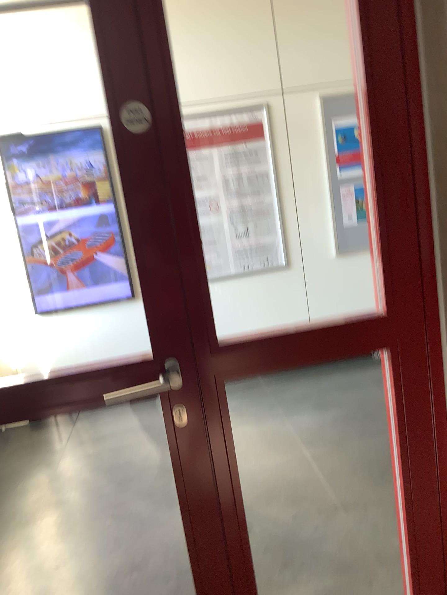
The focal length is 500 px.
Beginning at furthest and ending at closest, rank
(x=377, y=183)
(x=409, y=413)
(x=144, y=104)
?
(x=409, y=413), (x=377, y=183), (x=144, y=104)

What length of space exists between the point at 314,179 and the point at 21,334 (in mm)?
2504

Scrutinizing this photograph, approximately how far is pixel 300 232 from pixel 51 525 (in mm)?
2592

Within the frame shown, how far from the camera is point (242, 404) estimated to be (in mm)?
3553

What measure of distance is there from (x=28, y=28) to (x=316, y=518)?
3509 mm

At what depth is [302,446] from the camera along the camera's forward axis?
2838 millimetres

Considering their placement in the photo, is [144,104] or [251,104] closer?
[144,104]

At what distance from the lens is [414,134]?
1.11 metres

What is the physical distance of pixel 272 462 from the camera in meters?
2.71

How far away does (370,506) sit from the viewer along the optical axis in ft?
7.32

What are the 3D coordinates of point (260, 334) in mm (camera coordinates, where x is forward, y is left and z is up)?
(1156, -85, -91)

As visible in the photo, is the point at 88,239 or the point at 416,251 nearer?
the point at 416,251

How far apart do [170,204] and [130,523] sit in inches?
73.3

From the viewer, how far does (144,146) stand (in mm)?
1035

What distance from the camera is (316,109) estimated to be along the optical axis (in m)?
3.73

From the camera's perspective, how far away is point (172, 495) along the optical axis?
2.53 meters

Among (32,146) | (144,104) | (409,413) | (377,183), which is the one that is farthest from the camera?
(32,146)

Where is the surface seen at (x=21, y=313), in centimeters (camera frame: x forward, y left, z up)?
(365, 150, -13)

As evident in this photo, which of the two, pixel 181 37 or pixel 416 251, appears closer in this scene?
pixel 416 251

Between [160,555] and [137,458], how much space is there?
93 centimetres

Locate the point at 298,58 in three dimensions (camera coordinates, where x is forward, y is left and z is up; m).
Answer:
(3.65, -0.54, 1.75)

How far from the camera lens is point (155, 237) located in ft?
3.50

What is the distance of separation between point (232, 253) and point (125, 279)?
32.8 inches
